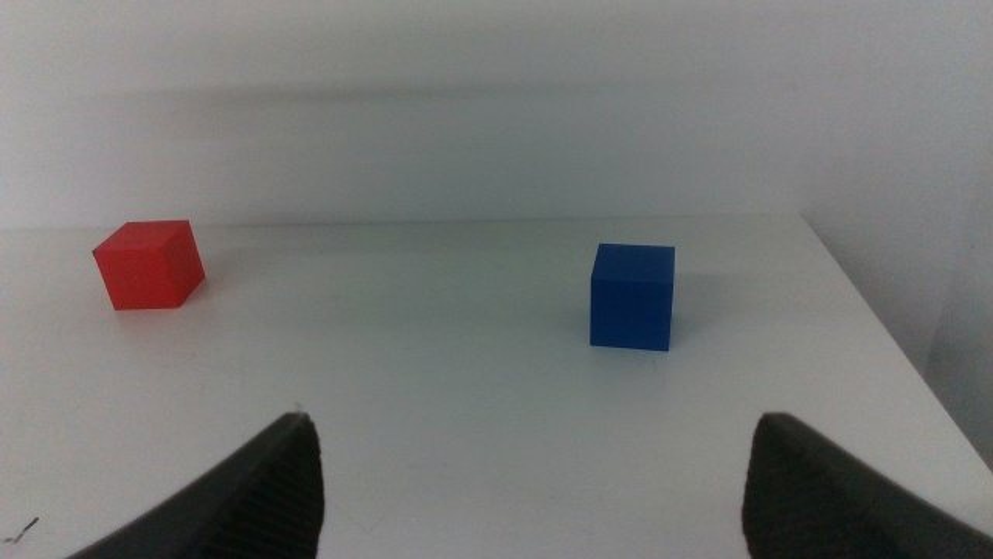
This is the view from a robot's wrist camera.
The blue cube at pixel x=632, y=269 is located 33.3cm from the end effector's fingertips.
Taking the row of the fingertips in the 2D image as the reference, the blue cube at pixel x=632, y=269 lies above it.
